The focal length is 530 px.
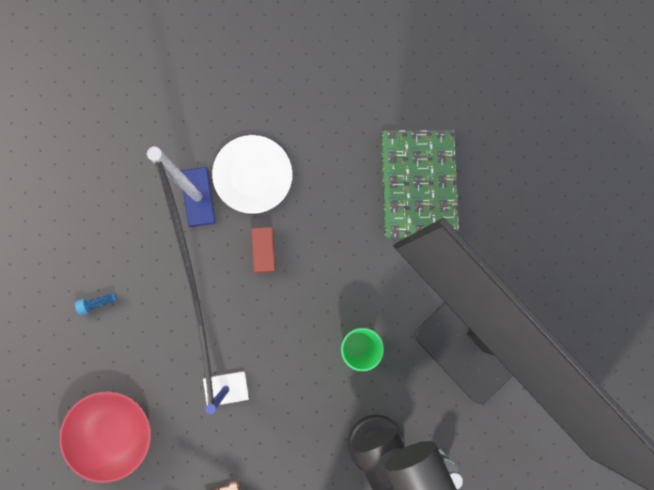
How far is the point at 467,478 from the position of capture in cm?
115.3

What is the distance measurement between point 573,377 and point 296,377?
590mm

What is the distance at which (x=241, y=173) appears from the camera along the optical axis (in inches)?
46.67

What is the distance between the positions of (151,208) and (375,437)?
673 mm

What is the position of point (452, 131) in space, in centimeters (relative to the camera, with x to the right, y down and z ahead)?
(28.3, -25.5, 120.7)

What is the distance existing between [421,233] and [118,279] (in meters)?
0.685

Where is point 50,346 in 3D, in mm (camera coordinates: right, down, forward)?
(-588, 217, 1132)

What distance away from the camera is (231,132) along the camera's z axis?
1.197 metres

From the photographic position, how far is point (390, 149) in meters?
1.196

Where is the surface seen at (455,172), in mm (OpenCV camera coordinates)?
(287, -163, 1199)

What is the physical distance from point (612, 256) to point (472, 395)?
45.5 centimetres

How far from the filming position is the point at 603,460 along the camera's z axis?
0.964 m

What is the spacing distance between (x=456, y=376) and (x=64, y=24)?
3.821 feet

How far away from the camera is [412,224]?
1.182 metres

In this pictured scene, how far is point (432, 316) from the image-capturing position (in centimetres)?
117.2

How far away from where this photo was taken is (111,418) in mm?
1121

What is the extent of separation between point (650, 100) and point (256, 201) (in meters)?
0.950

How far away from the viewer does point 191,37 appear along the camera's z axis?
1.213m
